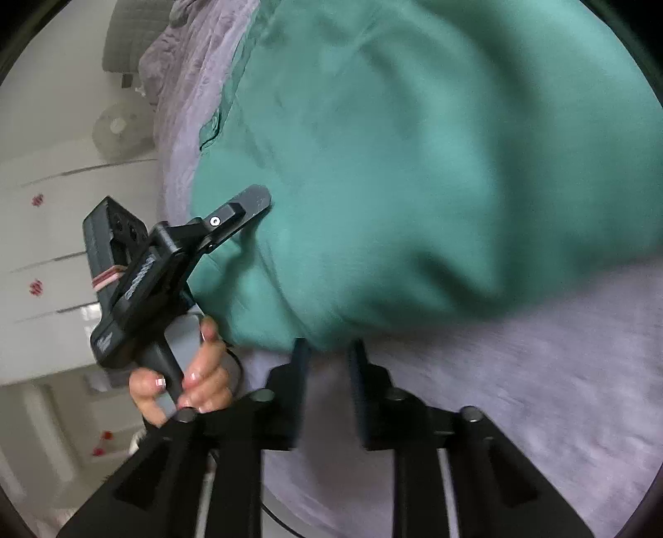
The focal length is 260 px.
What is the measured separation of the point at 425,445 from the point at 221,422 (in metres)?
0.064

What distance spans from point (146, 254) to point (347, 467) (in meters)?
0.196

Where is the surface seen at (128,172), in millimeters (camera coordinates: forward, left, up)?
(1406, 1559, 845)

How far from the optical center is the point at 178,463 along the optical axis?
4.6 cm

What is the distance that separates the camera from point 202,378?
0.465ft

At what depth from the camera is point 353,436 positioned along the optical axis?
15.1 centimetres

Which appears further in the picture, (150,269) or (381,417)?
(150,269)

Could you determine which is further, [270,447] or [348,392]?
[348,392]

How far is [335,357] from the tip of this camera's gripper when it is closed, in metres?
0.031

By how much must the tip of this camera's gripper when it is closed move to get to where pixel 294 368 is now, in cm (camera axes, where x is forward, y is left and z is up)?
(-3.1, 1.4, 0.1)

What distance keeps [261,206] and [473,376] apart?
0.132 meters

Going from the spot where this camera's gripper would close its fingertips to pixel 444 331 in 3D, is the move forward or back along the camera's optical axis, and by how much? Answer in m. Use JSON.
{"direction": "back", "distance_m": 0.027}

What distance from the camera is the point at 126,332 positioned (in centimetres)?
10.5

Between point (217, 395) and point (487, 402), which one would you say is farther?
point (217, 395)

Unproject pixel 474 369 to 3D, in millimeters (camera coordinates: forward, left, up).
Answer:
(91, -63, -38)

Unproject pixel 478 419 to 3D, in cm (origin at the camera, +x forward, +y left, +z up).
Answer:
(6.2, -4.9, -4.5)

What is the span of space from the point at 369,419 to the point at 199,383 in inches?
4.77

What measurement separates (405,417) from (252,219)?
0.115 metres

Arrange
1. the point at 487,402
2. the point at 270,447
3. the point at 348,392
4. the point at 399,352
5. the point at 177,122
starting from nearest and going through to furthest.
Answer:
the point at 270,447 → the point at 487,402 → the point at 399,352 → the point at 348,392 → the point at 177,122

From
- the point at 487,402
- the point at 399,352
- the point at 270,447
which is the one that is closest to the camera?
the point at 270,447

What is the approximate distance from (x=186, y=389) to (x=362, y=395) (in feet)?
0.398

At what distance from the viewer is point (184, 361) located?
0.143 meters

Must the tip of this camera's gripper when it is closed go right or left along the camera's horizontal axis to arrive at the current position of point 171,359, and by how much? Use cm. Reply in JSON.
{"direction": "left", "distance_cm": 10.2}

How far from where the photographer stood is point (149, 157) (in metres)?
1.546

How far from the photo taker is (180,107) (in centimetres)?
40.3

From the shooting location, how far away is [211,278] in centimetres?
17.0

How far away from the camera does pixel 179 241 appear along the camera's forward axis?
96 mm
